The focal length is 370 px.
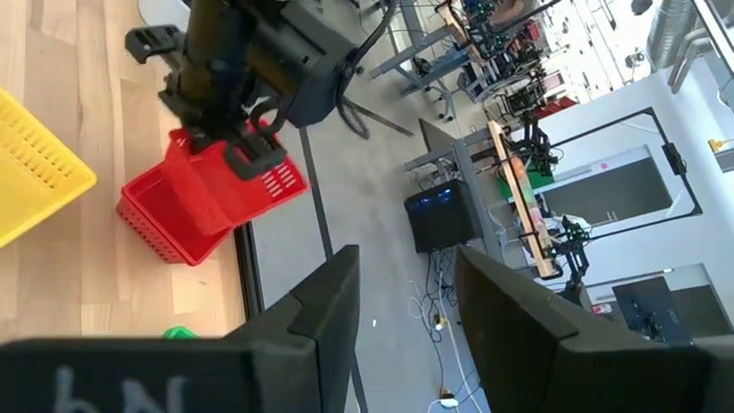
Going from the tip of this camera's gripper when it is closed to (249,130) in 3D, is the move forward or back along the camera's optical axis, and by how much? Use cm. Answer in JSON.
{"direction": "forward", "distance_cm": 25.1}

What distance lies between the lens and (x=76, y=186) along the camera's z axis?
34.5 cm

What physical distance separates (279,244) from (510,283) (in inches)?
66.61

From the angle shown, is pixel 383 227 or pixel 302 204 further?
pixel 383 227

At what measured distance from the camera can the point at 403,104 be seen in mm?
3524

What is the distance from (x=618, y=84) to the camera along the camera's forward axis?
12.761 ft

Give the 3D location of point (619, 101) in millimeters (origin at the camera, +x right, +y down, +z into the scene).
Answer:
(2659, -1088, 3852)

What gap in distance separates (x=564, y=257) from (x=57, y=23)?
10.465 ft

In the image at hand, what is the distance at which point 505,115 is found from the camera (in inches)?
166.40

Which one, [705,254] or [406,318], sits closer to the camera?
[406,318]

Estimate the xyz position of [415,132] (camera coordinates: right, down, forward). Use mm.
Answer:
(470, -696, 3555)

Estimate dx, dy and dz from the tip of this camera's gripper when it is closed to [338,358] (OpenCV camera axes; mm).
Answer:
(-17, 14, -30)

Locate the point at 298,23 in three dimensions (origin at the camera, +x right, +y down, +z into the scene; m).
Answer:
(-0.050, -0.133, 0.270)

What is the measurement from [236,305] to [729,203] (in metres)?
4.569

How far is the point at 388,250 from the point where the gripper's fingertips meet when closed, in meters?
2.375

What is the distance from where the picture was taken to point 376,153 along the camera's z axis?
2.794m

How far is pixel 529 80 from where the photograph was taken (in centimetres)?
417.1

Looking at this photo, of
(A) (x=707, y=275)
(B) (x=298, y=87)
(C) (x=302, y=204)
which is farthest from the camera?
(A) (x=707, y=275)

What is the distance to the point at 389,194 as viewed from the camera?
2.745 meters

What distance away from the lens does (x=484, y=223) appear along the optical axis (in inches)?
108.76

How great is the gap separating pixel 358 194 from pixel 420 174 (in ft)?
3.393

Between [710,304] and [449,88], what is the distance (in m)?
3.175

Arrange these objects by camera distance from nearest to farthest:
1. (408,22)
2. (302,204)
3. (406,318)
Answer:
(302,204)
(406,318)
(408,22)

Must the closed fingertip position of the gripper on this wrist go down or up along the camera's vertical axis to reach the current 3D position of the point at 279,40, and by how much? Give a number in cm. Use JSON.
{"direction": "up", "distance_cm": 13.9}

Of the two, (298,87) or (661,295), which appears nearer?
(298,87)

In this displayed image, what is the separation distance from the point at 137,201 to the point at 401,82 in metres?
3.560

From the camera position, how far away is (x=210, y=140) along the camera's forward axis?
0.357 m
